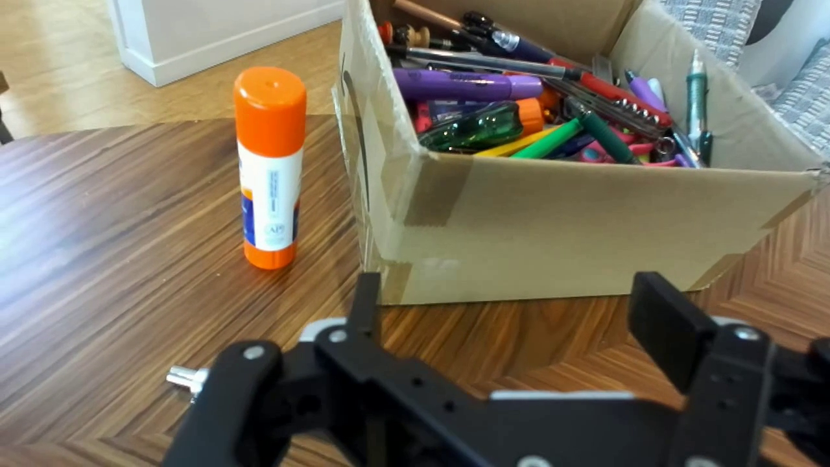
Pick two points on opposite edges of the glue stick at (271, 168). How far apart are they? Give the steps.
Real size ≈ 2.5 cm
Opposite edges: (239, 168), (301, 168)
Apparent size = 301 - 239 = 62 px
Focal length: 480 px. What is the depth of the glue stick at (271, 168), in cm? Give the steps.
Depth = focal length * real size / apparent size = 480 * 2.5 / 62 = 19.4 cm
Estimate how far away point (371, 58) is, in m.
0.223
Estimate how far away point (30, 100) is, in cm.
164.8
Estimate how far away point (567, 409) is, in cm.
9.2
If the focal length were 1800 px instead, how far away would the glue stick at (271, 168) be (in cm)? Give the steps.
Depth = focal length * real size / apparent size = 1800 * 2.5 / 62 = 72.6 cm
